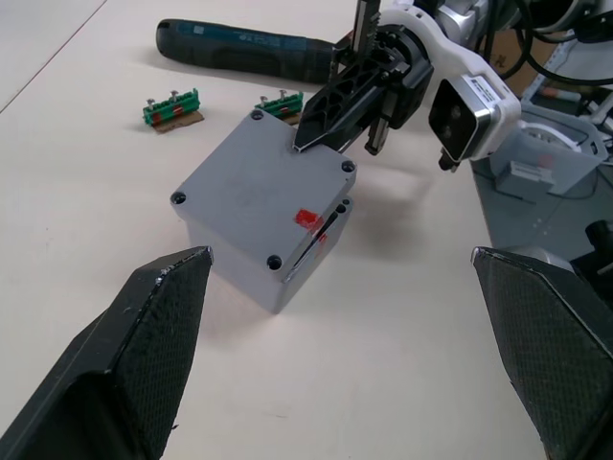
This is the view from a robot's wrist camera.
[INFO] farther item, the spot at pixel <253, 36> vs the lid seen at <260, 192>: The spot at pixel <253, 36>
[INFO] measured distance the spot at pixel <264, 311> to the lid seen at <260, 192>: 8.2 centimeters
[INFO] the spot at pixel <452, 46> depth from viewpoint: 21.1 centimeters
